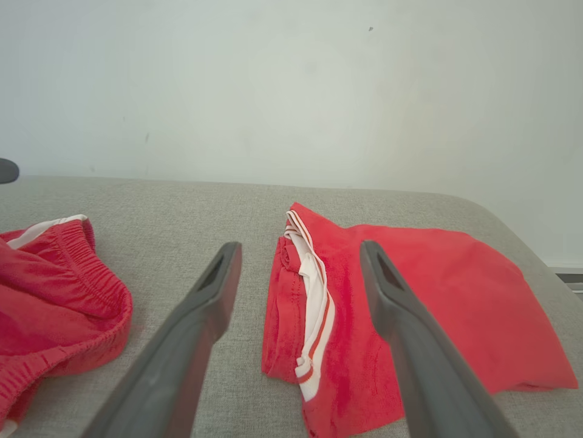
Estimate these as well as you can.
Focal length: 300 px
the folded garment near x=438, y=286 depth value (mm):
219
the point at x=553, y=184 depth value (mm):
584
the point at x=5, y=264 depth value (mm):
186
